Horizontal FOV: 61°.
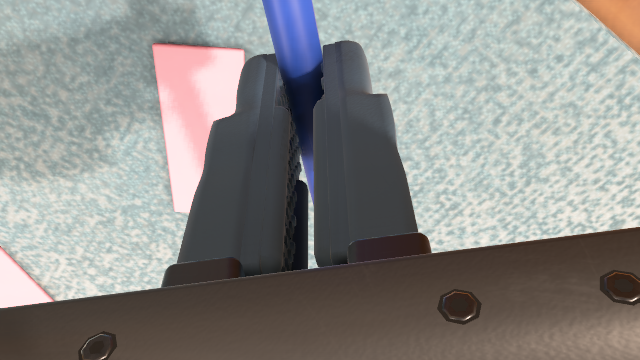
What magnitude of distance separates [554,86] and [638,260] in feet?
0.688

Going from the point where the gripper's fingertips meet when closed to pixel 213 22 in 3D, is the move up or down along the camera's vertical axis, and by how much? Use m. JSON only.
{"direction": "up", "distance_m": 0.043}

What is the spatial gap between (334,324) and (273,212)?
0.036 meters

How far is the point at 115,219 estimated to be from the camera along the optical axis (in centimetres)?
30.6

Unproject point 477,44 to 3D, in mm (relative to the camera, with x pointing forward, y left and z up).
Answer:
(238, -69, 59)

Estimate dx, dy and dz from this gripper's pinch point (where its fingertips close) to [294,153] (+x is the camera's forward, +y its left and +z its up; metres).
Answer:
(-0.013, 0.004, -0.018)

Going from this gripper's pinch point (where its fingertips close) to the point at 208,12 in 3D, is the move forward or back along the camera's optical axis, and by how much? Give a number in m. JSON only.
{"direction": "forward", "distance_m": 0.077}

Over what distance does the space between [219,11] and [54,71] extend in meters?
0.083

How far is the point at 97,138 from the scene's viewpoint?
27.0 centimetres

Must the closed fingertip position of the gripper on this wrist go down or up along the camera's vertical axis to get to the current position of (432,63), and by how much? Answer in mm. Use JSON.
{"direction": "up", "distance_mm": 28}

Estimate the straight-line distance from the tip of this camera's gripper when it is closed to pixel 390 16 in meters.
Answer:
0.096

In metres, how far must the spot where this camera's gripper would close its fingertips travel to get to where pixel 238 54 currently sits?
0.097

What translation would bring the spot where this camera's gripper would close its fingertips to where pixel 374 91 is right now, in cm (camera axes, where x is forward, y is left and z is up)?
(10.2, -2.8, 1.7)

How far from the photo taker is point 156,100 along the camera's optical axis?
256mm

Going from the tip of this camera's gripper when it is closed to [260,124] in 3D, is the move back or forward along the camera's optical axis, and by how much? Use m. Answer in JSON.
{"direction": "back", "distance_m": 0.034}

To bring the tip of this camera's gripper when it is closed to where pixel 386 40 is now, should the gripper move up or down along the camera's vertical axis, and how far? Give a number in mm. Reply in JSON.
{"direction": "up", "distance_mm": 37}

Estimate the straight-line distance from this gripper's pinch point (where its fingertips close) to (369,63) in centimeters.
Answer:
10.0

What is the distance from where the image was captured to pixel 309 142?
0.147 m

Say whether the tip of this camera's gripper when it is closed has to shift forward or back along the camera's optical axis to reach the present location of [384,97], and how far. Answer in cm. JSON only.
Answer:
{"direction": "back", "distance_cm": 3.6}

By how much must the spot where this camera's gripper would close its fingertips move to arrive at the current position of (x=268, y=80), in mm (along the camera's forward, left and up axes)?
(-20, 10, 0)
